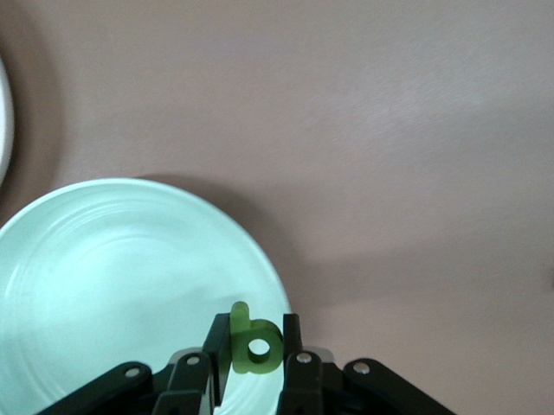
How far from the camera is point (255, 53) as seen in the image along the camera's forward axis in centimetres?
20.7

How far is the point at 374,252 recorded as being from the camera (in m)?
0.223

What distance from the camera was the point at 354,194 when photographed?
8.59 inches

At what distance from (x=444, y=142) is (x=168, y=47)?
0.605 feet

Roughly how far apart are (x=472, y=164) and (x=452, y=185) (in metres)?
0.018

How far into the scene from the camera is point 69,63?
0.692 feet

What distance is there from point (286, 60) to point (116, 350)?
0.744 feet

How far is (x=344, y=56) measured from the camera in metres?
0.206

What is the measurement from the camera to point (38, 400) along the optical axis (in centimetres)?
23.4

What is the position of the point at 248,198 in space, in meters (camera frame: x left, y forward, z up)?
(0.020, 0.220, 0.007)

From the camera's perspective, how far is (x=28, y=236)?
211mm

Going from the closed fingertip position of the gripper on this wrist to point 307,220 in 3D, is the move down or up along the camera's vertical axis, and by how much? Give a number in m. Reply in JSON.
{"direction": "up", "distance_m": 0.052}

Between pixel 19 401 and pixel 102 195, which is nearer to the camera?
pixel 102 195

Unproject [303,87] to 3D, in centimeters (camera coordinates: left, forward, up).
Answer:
(-1.5, 21.0, 7.6)

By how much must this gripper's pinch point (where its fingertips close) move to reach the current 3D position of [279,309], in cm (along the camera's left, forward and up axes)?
(-1.1, 5.5, -0.6)

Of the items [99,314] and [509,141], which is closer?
[509,141]

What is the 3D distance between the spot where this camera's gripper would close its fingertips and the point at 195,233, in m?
0.082

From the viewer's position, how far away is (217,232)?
217 mm

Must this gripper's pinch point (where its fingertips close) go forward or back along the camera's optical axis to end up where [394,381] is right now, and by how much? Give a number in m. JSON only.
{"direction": "back", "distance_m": 0.063}

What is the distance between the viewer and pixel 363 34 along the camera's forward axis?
0.204 m

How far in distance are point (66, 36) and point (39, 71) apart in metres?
0.028

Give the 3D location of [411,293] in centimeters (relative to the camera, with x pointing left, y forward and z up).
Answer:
(-9.0, 22.7, -5.8)

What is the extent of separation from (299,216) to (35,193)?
7.04 inches

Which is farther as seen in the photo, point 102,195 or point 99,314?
point 99,314
